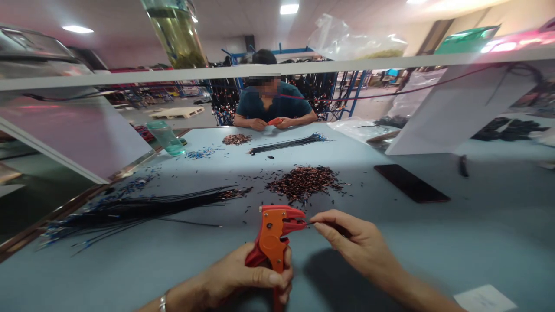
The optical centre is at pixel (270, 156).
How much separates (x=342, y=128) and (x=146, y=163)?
952 mm

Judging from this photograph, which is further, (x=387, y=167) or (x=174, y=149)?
(x=174, y=149)

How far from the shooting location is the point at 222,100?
73.12 inches

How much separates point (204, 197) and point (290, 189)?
232 millimetres

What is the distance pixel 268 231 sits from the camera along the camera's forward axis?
0.196 m

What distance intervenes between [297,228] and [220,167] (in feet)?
1.251

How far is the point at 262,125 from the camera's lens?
70.6cm

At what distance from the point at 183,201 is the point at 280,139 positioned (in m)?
0.501

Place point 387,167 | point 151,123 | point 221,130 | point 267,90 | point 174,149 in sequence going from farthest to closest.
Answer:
point 221,130 → point 267,90 → point 174,149 → point 151,123 → point 387,167

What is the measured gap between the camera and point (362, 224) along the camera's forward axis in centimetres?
18.2

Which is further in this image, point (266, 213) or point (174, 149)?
point (174, 149)

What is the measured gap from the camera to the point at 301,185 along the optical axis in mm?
390

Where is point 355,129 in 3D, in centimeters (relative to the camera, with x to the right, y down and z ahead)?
(45.0, -19.3, 72.5)

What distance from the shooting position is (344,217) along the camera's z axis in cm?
19.1

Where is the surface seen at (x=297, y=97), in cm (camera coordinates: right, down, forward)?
(16.2, -47.6, 82.4)

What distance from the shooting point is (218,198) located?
0.360m

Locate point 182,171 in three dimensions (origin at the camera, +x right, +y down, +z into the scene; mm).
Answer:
(-315, 68, 486)

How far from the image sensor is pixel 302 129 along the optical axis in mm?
784

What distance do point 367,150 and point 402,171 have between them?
161 millimetres

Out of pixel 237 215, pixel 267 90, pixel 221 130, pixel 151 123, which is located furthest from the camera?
pixel 221 130

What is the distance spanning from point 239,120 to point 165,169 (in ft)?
1.710

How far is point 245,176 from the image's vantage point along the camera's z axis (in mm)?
447
